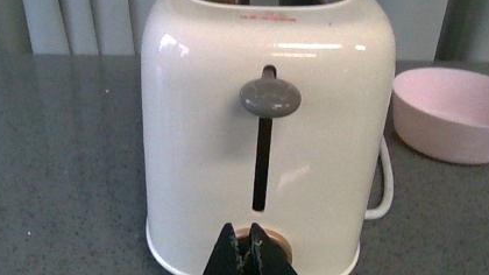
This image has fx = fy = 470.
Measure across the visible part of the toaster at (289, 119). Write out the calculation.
Physical size ≈ 11.8 cm
Opposite edges: (142, 110), (383, 125)
Size in pixels = √((383 − 142)² + (125 − 110)²) = 241 px
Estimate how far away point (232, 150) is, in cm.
21.8
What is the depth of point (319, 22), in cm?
20.5
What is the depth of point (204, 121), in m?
0.21
